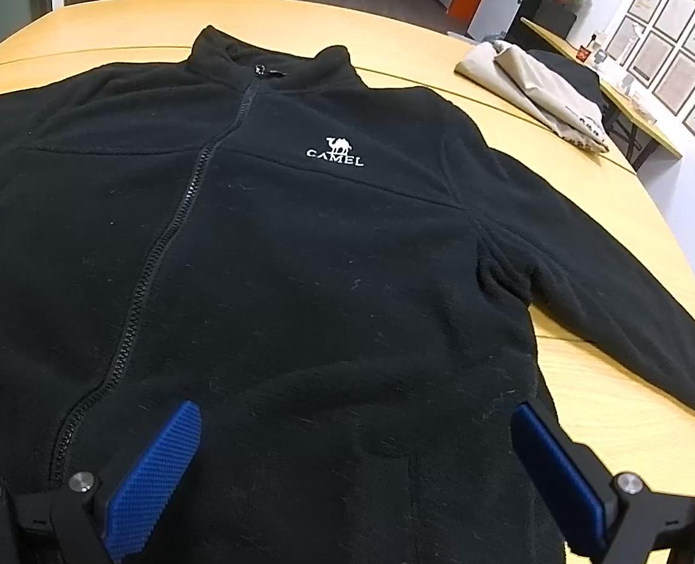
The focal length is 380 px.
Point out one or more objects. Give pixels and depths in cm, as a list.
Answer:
- chest [337, 154]: 32.3 cm
- beige garment [543, 89]: 53.5 cm

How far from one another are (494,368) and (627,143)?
1867mm

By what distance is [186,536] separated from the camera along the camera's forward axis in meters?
0.133

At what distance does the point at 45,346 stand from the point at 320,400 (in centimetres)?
17.2

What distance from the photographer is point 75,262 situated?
209 millimetres

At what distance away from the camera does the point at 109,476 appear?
68mm

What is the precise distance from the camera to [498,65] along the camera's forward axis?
0.560 meters

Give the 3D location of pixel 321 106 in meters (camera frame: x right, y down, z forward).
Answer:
(-0.029, -0.187, 0.371)

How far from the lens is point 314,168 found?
0.307 metres

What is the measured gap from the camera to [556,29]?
6.380 feet

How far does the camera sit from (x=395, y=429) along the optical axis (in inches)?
7.40

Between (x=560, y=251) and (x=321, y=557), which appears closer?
(x=321, y=557)

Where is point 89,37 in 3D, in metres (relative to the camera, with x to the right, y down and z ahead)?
(-0.475, -0.451, 0.458)

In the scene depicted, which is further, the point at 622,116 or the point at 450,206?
the point at 622,116

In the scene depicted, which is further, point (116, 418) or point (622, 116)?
point (622, 116)

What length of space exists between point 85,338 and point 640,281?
51.6cm

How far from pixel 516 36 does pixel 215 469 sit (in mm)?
2997

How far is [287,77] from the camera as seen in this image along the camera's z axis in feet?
1.281
